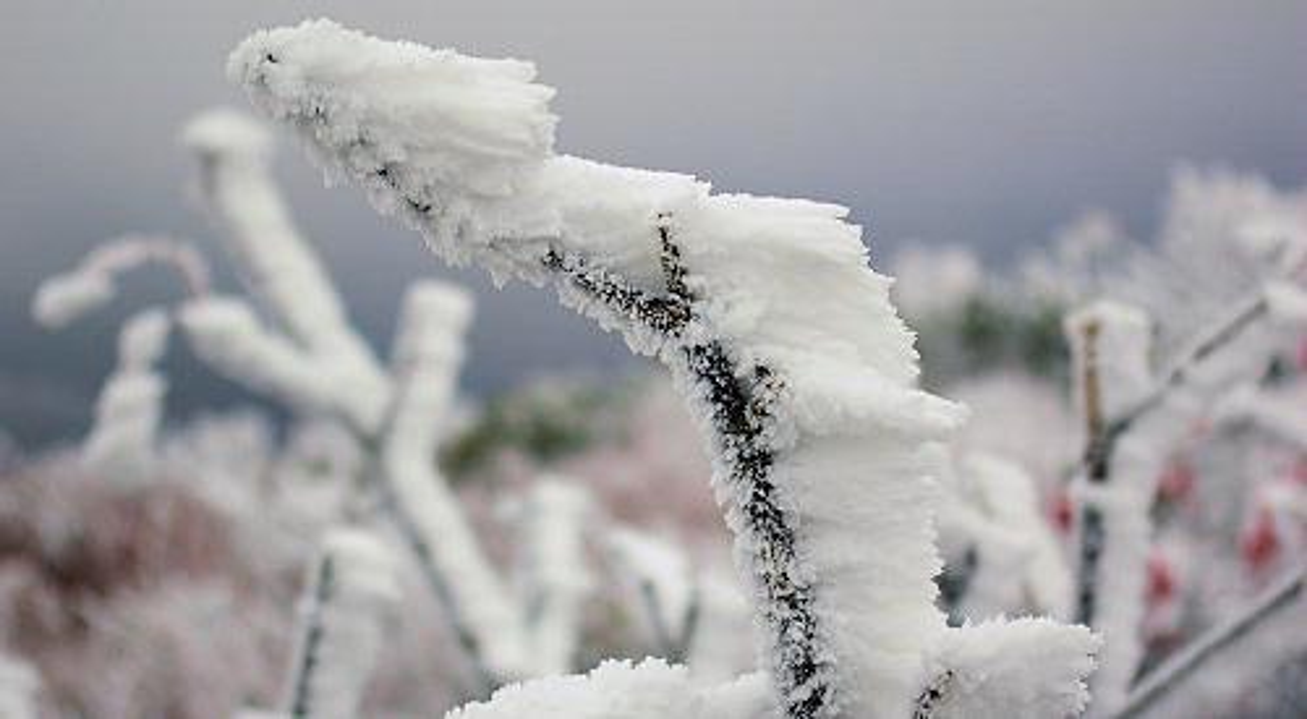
Operator: Let me know the depth of the frost-covered branch at <432, 495>. No need to be exact.
Robot: 0.61 m
Operator: What distance is the spot at pixel <1020, 537> from the camera at? No need to be exact.
Robot: 0.51 m
Operator: How far back from the lens is the spot at pixel <351, 552>? No need to be exact.
Robot: 0.49 m
Operator: How far is the spot at pixel <1250, 343> to the frost-covered branch at <432, 495>? No need to be exact.
Robot: 0.24 m
Operator: Find the distance between the spot at pixel <1122, 576> and the camera. No need to be exact.
Robot: 0.48 m
Operator: Work out how far the spot at pixel <1250, 343> is from the camera's viewpoint. No need to be exact.
Robot: 0.49 m
Operator: Checking: how far is the spot at pixel <1122, 576> from the spot at pixel <351, 552>? No need to be exact.
Robot: 0.18 m
